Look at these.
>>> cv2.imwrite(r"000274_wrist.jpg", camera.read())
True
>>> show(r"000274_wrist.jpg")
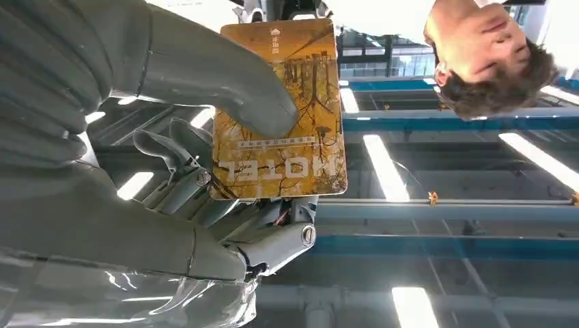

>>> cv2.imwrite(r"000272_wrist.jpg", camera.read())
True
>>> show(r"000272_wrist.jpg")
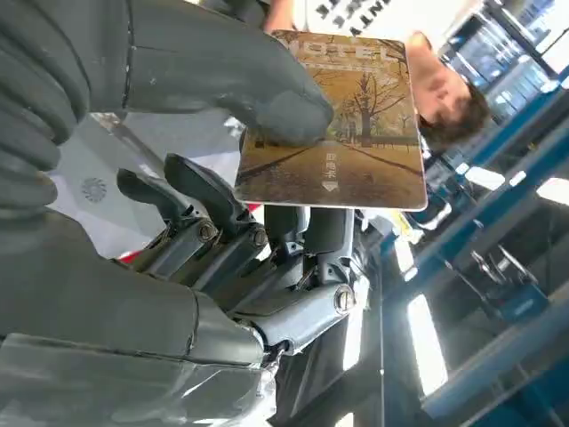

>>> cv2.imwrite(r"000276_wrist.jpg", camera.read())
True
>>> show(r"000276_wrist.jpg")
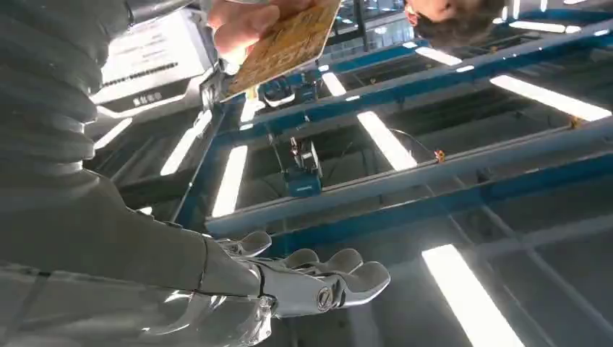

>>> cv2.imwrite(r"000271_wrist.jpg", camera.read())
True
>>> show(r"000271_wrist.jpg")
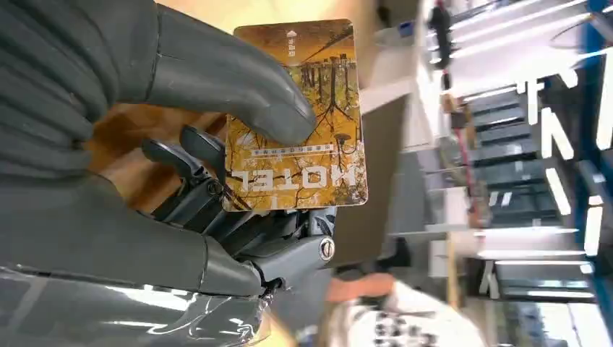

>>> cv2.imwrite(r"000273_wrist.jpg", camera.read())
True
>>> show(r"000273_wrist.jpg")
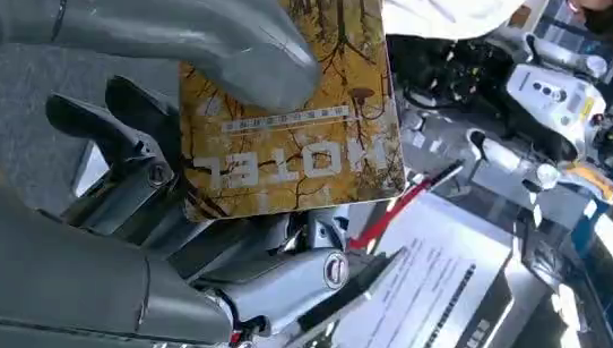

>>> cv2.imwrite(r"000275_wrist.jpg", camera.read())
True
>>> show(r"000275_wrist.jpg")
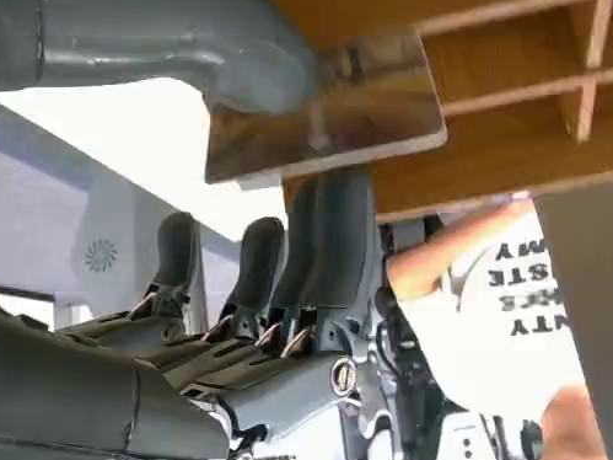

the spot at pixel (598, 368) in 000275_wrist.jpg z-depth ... 0.30m
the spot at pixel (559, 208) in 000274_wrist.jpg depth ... 2.08m
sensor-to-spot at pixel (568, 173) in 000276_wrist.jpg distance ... 2.09m
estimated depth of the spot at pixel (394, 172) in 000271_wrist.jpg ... 0.41m
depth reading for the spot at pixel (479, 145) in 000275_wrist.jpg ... 0.20m
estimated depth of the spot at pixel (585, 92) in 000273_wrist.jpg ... 1.88m
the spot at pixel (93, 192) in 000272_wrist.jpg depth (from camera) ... 1.44m
